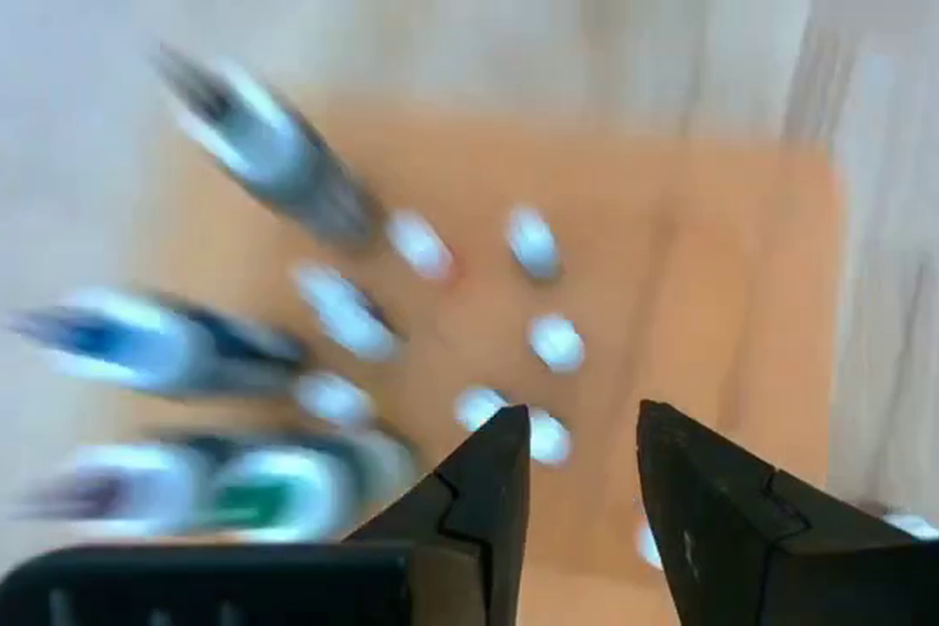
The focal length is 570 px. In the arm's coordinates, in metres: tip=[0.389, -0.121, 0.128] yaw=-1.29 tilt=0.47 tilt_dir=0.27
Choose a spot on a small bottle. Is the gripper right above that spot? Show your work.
Small bottle: pixel (145, 341)
Where the gripper would land: (549, 400)
Offset right in the image: about -0.133 m
Offset up in the image: about 0.021 m
Image right, in the arm's axes = (cos(yaw), sin(yaw)) = (cos(-1.29), sin(-1.29)) = (0.277, -0.961)
Image up, in the arm's axes = (-sin(yaw), cos(yaw)) = (0.961, 0.277)
Move = offset right * image right + offset up * image up = -0.133 * (0.277, -0.961) + 0.021 * (0.961, 0.277) = (-0.017, 0.134) m
Target = tip + move = (0.389, -0.121) + (-0.017, 0.134) = (0.372, 0.013) m
Length of the move = sqrt((-0.017)^2 + 0.134^2) = 0.135 m
Lined up (within 0.02 m)? 0.135 >= 0.02, so no
